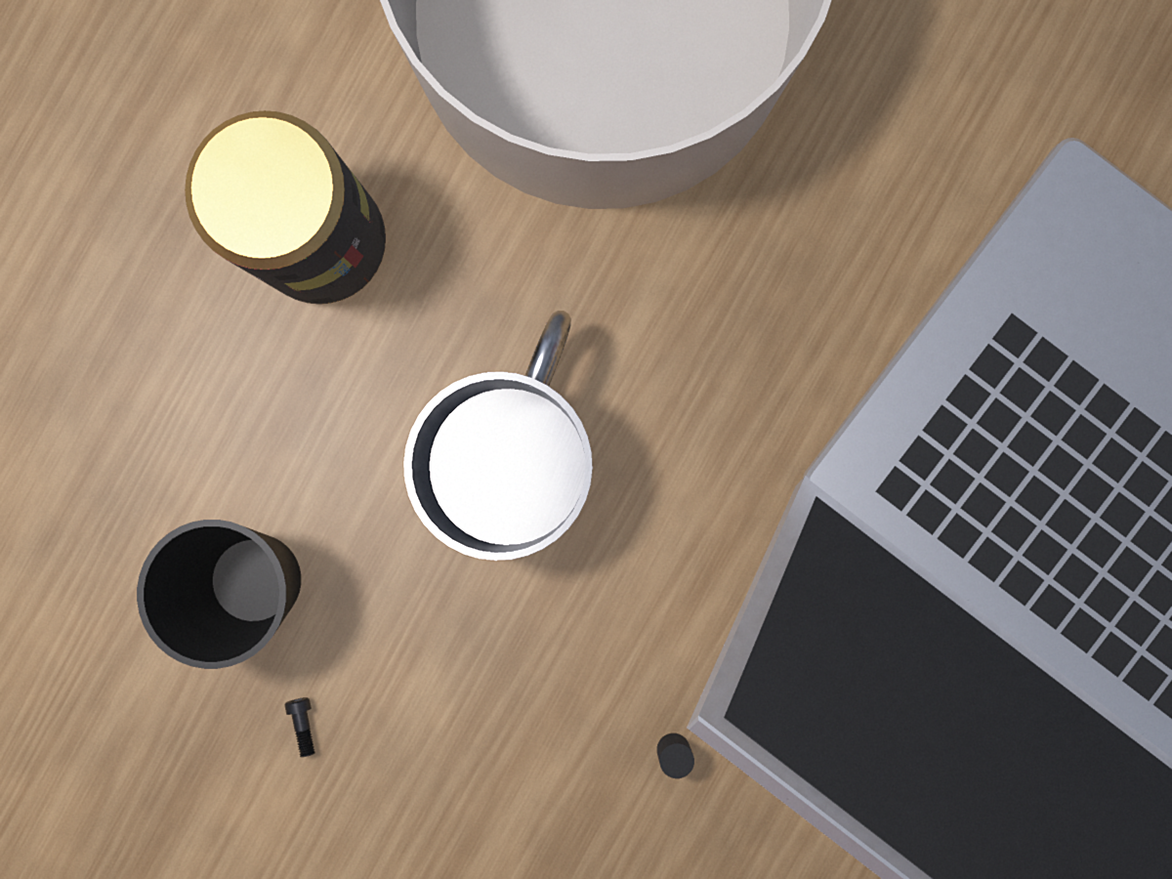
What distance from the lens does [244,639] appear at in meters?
0.62

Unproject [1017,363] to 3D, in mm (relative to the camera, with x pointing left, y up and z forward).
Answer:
(-213, 37, 651)

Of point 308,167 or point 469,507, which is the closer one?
point 308,167

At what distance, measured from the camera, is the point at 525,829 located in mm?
657

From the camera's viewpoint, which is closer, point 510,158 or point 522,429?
point 510,158

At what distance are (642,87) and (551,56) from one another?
4.8 centimetres

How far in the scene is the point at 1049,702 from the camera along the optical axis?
620 mm

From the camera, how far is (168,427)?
662 mm

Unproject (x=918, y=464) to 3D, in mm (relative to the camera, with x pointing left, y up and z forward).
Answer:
(-163, -12, 649)

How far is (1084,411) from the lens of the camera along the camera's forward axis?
0.65 metres

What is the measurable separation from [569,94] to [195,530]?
281mm

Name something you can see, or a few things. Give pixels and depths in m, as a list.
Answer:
- can (284, 207): 0.542 m
- cup (216, 592): 0.656 m

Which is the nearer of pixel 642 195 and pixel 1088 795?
pixel 1088 795

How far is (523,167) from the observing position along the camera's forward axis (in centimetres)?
59.8

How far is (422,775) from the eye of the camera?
65.8cm

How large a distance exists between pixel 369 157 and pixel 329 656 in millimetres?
251

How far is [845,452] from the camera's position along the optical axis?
2.132ft

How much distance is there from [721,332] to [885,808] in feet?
0.84
